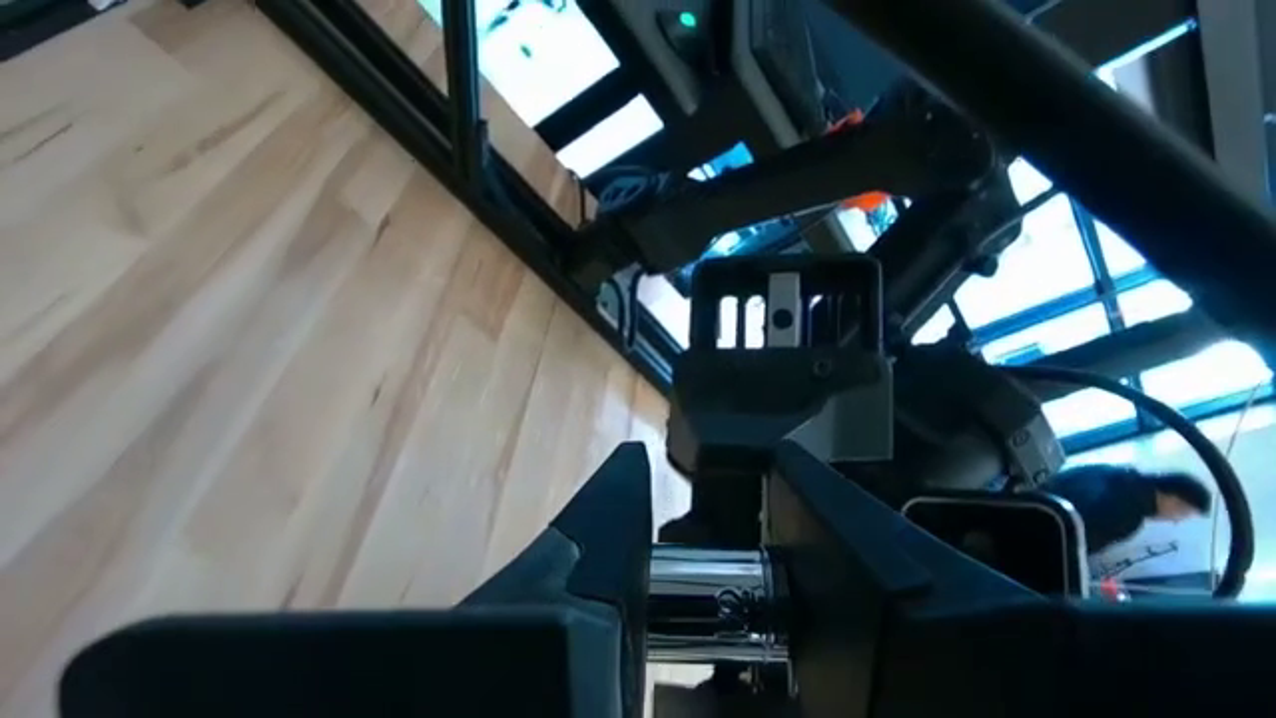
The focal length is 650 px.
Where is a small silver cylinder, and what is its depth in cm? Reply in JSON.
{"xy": [710, 595], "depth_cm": 9.1}
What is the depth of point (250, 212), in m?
0.397
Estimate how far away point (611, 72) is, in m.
0.871
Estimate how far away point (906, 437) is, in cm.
24.9
